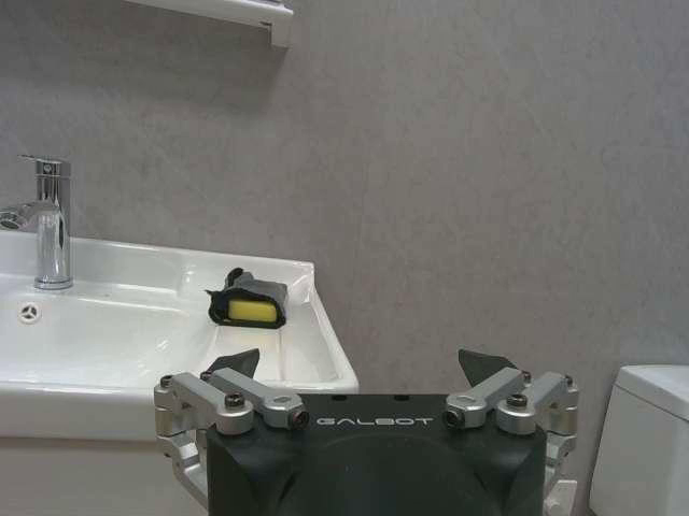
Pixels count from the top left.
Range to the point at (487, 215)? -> 0.804m
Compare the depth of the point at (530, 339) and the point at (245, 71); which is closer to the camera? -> the point at (245, 71)
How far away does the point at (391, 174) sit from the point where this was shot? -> 0.766m
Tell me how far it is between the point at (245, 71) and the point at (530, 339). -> 0.744m
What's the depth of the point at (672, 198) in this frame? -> 0.858m
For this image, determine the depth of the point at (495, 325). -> 0.839m
